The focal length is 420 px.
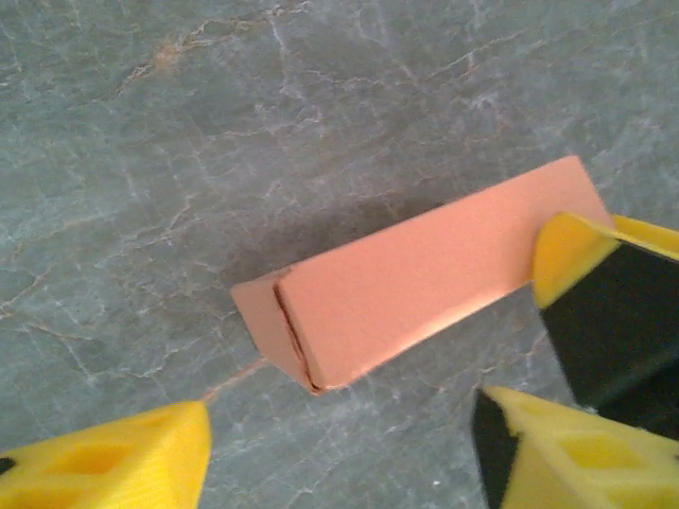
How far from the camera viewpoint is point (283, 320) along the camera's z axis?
142 mm

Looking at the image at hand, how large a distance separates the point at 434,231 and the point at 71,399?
186 mm

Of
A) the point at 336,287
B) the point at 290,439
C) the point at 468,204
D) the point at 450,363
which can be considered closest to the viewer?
the point at 336,287

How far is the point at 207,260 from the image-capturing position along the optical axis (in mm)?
221

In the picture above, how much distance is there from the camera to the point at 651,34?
0.36 m

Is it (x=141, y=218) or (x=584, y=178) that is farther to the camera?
(x=141, y=218)

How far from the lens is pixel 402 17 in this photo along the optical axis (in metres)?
0.26

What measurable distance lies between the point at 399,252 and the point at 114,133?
0.501 ft

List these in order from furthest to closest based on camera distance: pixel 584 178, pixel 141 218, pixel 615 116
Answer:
pixel 615 116
pixel 141 218
pixel 584 178

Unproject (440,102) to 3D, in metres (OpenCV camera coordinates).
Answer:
(0.071, -0.102, 0.277)

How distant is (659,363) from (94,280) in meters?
0.23

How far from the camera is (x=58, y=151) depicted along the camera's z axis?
193 mm

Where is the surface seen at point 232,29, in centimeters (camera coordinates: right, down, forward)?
(-5.5, -12.2, 22.3)

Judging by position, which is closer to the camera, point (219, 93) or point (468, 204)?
point (468, 204)

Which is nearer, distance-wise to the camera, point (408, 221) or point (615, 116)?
point (408, 221)

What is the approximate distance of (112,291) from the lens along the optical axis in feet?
0.67

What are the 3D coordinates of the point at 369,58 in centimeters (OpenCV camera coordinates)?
(2.2, -12.1, 25.5)

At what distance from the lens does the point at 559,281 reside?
14.4cm

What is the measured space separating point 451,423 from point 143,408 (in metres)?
0.20

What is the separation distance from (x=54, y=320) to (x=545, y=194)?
22.9 cm

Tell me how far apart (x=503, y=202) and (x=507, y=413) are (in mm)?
112

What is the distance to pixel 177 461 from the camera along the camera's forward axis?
0.253 ft

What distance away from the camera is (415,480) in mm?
277
